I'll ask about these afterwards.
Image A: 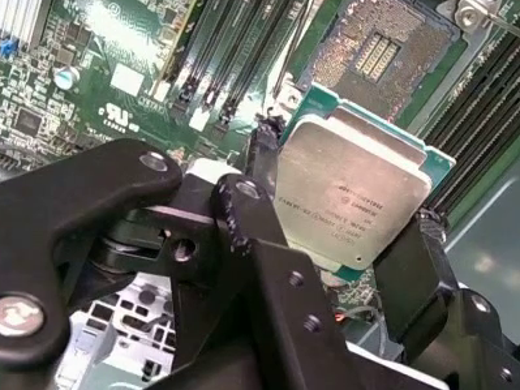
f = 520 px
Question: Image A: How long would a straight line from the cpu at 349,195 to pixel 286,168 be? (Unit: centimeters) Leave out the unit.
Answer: 2.0

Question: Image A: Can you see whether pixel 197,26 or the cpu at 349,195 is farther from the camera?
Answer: pixel 197,26

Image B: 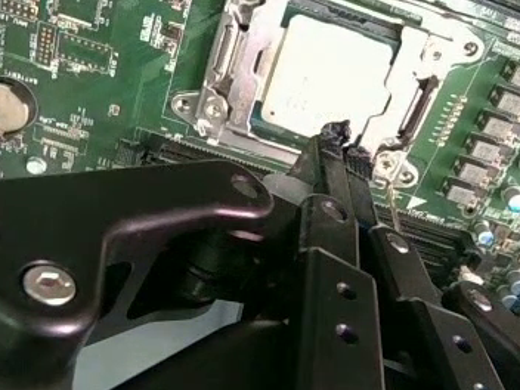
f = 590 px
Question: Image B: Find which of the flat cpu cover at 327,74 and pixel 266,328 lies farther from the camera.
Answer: flat cpu cover at 327,74

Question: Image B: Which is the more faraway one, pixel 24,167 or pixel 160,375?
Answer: pixel 24,167

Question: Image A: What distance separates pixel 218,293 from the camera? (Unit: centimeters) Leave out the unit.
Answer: 9.8

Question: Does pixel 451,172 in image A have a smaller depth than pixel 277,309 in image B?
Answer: No.

